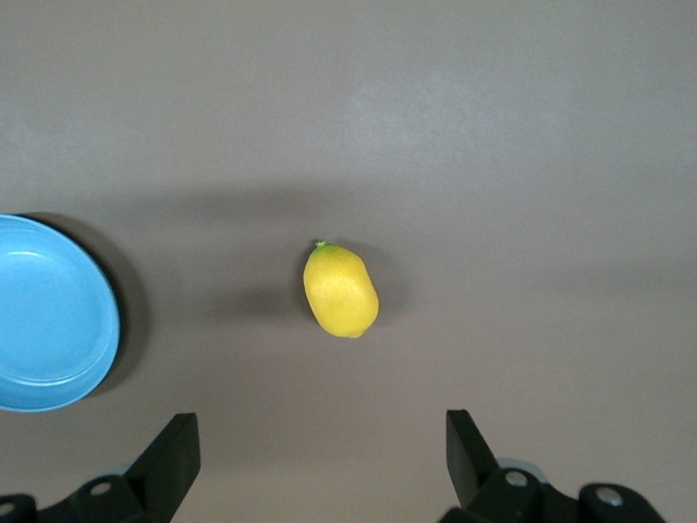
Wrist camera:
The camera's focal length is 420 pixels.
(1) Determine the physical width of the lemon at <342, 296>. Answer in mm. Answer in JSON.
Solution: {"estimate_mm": 56}
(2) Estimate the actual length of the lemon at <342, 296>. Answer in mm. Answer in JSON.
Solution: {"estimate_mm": 92}
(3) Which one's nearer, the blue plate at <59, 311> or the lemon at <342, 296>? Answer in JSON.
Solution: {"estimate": "lemon"}
